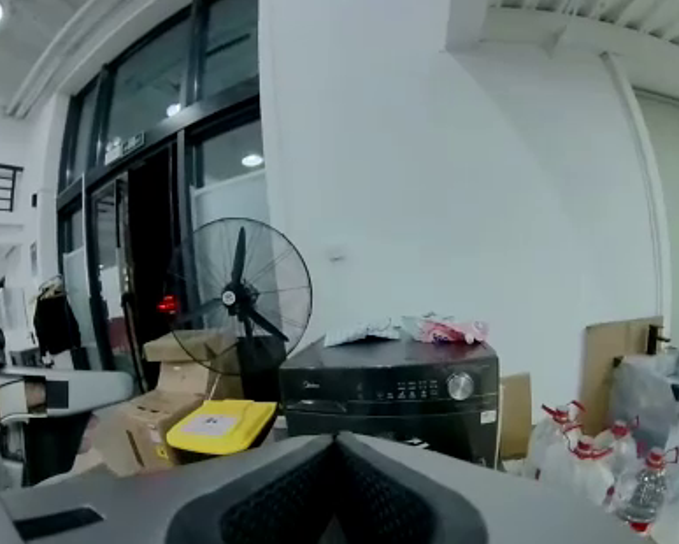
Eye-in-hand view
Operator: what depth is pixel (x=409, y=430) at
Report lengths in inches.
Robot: 22.9 in from the camera.
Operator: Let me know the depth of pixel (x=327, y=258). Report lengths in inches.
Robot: Depth: 56.4 in.
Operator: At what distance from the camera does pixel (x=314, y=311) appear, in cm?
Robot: About 144.6 cm.
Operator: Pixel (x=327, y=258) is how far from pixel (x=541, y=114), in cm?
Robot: Around 145.4 cm, point to point.
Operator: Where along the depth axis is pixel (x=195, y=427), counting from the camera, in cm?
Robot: Pixel (x=195, y=427) sits about 86.5 cm away.
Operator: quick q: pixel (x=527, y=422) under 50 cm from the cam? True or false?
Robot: false
